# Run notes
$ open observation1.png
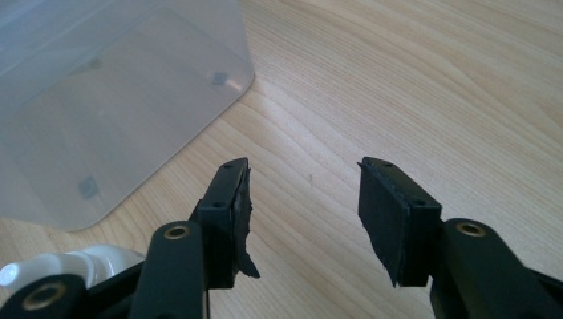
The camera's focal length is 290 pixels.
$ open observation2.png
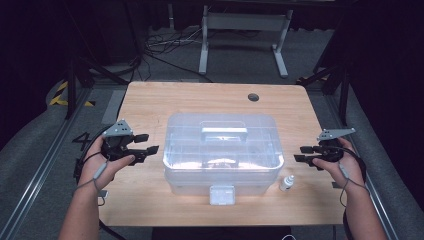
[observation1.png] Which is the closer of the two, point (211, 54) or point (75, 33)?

Point (75, 33)

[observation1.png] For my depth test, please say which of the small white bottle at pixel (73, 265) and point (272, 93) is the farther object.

Point (272, 93)

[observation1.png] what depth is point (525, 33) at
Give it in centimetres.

Around 21.0 cm

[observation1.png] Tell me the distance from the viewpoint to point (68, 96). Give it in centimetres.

Around 11.9 cm

